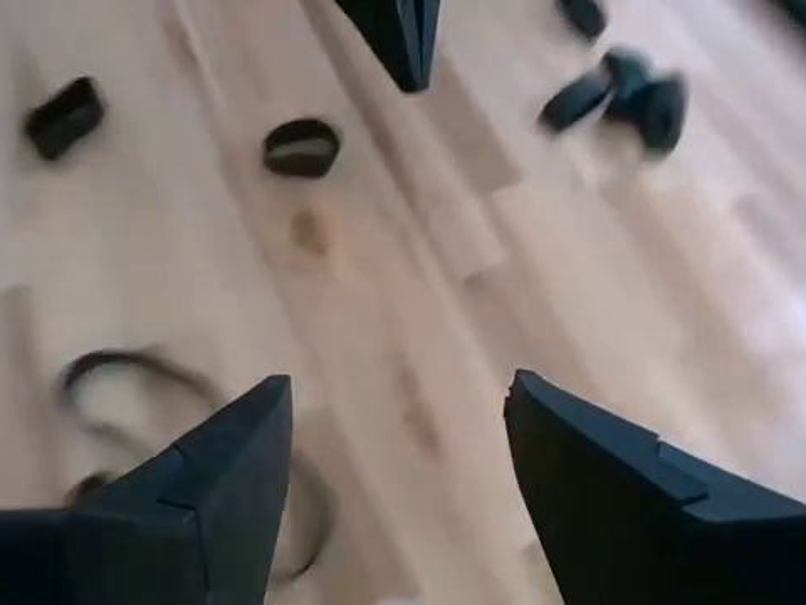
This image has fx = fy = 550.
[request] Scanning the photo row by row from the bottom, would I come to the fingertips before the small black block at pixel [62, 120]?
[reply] yes
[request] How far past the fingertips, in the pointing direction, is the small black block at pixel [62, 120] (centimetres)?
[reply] approx. 24.2 centimeters
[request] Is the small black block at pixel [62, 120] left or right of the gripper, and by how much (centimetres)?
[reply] left: 18.3 centimeters
